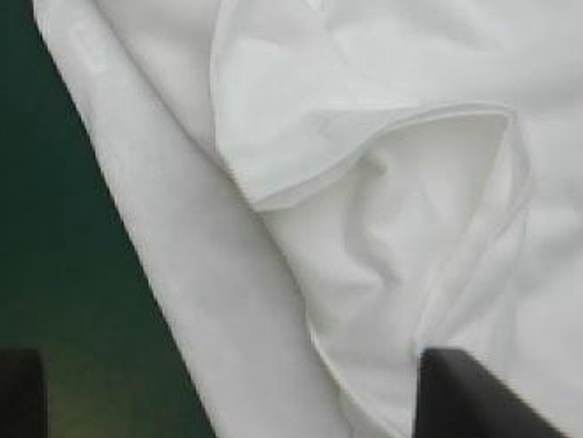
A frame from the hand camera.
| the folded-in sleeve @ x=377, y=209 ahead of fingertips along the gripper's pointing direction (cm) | 16 |
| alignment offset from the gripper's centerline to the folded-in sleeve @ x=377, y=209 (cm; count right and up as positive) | (+5, -4) |
